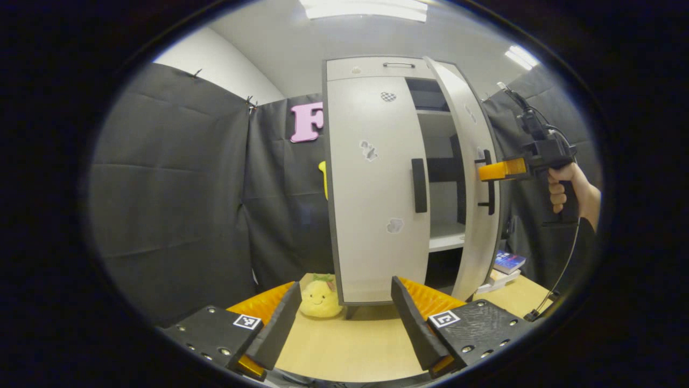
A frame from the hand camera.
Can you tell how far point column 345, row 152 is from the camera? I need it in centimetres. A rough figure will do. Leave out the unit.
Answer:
46
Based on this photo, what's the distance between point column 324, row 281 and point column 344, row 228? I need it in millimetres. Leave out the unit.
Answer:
316
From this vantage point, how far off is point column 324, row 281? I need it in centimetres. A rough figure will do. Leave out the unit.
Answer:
60
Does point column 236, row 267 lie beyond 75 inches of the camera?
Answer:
No.
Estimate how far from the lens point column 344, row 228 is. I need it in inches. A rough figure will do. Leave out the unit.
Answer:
19
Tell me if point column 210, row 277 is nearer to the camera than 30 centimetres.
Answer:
No.
